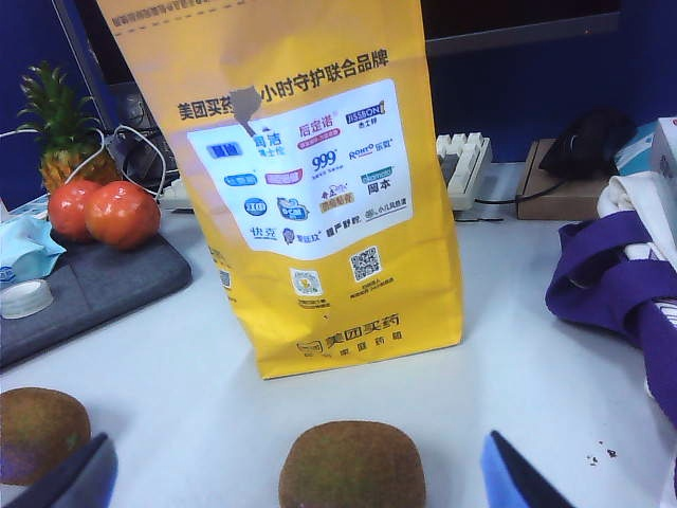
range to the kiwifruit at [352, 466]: 22.8 cm.
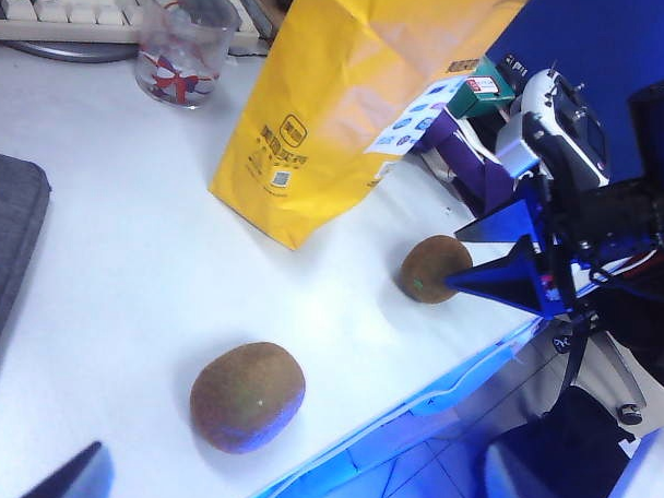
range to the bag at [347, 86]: 31.2 cm.
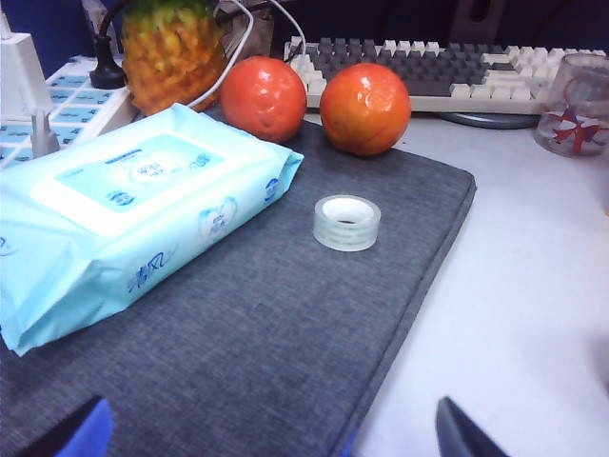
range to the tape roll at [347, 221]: 29.3 cm.
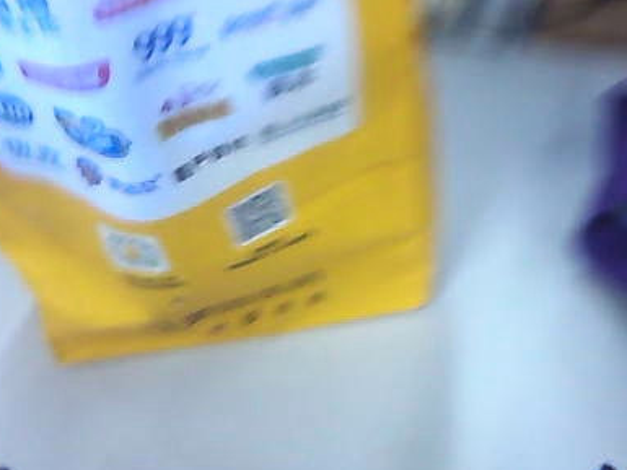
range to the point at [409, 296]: 30.2 cm.
